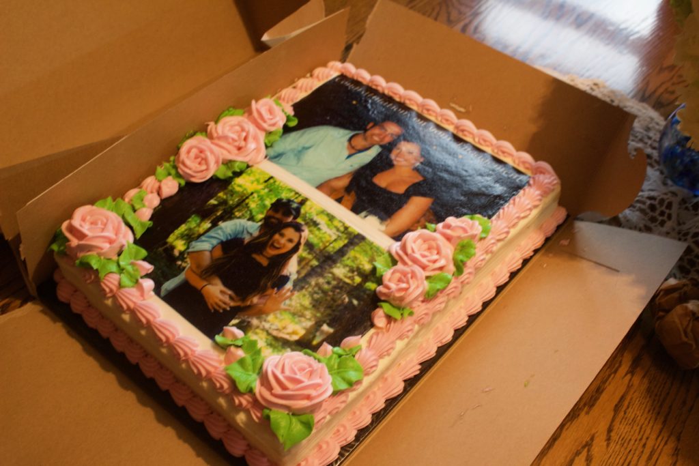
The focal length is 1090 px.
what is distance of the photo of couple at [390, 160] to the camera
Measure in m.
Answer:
0.953 m
